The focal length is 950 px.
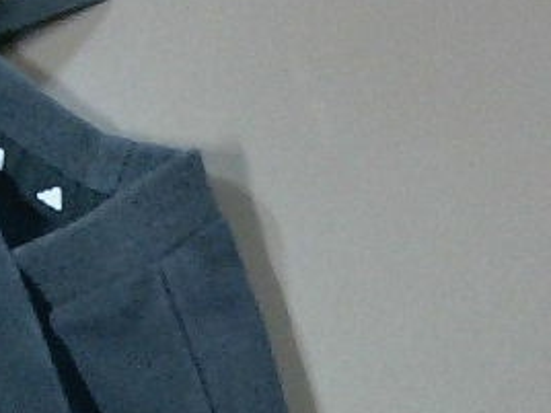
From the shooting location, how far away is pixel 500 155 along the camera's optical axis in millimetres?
196

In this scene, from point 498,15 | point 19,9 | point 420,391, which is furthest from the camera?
point 19,9

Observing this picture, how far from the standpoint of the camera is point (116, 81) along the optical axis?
22.7 centimetres

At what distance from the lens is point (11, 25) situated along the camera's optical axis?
23.1 centimetres

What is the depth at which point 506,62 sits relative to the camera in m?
0.205

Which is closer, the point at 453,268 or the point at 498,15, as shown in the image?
the point at 453,268

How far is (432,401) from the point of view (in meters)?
0.177

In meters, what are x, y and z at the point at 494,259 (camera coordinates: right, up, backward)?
(0.042, -0.010, -0.186)

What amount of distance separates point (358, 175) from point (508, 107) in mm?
33

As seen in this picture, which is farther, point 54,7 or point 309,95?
point 54,7

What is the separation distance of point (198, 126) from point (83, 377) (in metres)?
0.065

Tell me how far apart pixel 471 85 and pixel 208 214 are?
0.205 ft

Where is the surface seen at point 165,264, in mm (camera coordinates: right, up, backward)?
(-22, -11, -186)

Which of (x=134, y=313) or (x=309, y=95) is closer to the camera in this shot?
(x=134, y=313)

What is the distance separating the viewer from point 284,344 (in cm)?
18.9

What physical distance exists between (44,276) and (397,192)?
0.074 metres

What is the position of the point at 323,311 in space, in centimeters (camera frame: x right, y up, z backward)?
(1.0, -2.1, -19.0)

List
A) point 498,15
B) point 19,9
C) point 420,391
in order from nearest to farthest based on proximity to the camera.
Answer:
point 420,391 → point 498,15 → point 19,9

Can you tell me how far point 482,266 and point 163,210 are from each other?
6.4 cm

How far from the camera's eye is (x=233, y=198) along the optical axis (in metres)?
0.206

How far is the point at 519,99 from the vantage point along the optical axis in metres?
0.201

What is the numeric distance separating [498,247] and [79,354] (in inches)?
3.34

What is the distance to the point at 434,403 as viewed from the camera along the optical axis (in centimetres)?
17.6
